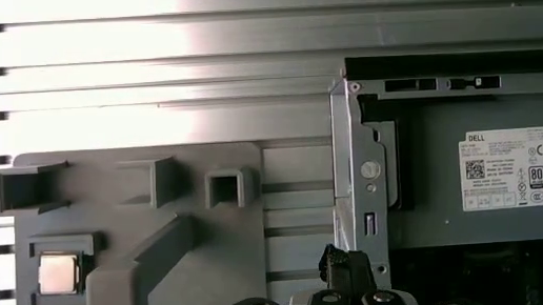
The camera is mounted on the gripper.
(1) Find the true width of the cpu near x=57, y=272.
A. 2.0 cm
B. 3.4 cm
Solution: B. 3.4 cm
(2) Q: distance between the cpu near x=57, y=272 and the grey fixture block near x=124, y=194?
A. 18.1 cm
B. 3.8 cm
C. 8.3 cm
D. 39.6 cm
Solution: C. 8.3 cm
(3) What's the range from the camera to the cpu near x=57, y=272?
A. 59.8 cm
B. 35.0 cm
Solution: B. 35.0 cm
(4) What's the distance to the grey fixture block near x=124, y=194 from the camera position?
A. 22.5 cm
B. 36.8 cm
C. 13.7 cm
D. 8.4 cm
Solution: B. 36.8 cm
